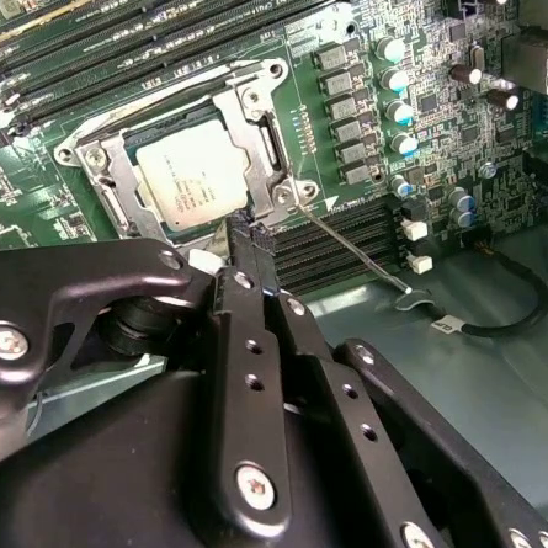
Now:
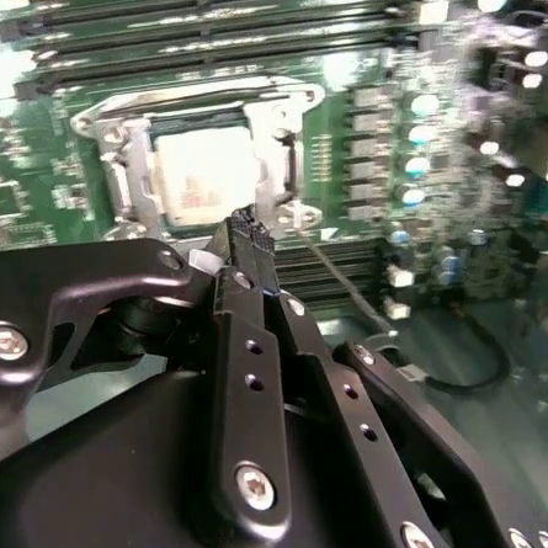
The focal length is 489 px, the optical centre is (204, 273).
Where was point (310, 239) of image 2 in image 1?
[314, 213]
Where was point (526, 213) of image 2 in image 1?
[535, 133]
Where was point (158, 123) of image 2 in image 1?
[134, 136]
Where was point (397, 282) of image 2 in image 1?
[413, 235]
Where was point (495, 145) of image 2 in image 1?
[480, 72]
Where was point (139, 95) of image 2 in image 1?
[110, 114]
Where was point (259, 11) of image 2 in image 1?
[202, 3]
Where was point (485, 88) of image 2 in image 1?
[456, 16]
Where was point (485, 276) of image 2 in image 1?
[509, 207]
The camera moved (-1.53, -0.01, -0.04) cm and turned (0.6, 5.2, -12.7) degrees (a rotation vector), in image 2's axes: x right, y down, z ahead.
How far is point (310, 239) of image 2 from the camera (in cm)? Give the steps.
Same point in image 1: (314, 213)
Lens distortion: small
With the camera's turn undone = (314, 213) rotated by (-0.6, -5.2, 12.7) degrees = (278, 239)
Parallax in x = 278 - 310 = -32 px
Pixels from centre = 278 - 204 = 74 px
Depth = (focal length * move right - pixels from centre * move ahead) / parallax = (489 * (-1.53) - 74 * (-0.04)) / (-32) = (-748.17 - (-2.96)) / (-32) = -745.21 / (-32) = 23.3 cm
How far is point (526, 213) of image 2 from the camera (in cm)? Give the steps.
Same point in image 1: (535, 133)
Lens distortion: too large to triangulate
Depth ≈ 23.1 cm
